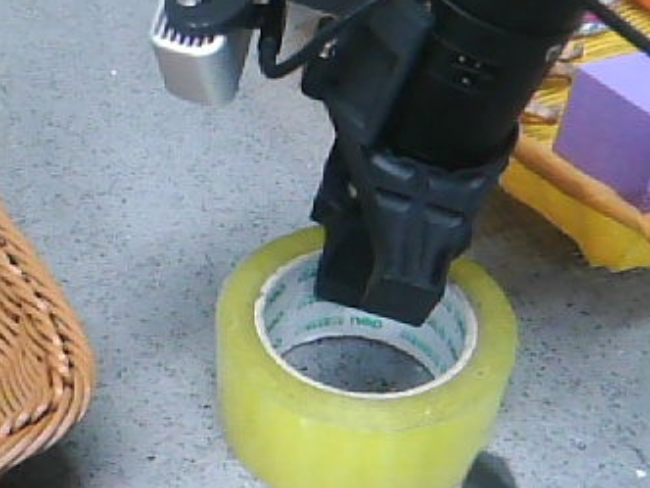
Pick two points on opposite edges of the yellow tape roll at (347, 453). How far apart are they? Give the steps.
Actual size ≈ 10.0 cm
Edge pixels: (219, 345), (497, 408)
Apparent size = √((497 - 219)² + (408 - 345)²) = 285 px
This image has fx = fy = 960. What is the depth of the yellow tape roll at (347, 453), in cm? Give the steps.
Distance from the camera = focal length × actual size / apparent size = 960 × 10.0 / 285 = 33.7 cm
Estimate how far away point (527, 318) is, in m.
0.423
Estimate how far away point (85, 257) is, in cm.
44.8
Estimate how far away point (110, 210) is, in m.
0.474
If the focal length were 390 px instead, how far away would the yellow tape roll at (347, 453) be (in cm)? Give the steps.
Distance from the camera = focal length × actual size / apparent size = 390 × 10.0 / 285 = 13.7 cm
